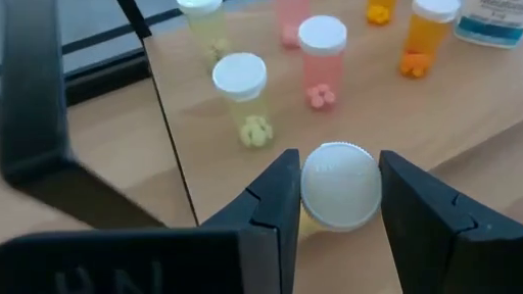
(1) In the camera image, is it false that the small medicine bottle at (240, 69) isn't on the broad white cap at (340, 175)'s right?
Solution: no
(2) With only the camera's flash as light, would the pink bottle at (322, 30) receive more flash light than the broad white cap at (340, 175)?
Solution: no
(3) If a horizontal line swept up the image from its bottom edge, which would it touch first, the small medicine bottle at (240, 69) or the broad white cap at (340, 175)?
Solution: the broad white cap
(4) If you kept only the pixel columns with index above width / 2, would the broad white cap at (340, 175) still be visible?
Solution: yes
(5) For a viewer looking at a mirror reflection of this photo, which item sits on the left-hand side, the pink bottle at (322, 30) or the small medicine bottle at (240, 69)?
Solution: the pink bottle
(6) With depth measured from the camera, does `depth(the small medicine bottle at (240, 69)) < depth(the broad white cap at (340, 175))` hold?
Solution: no
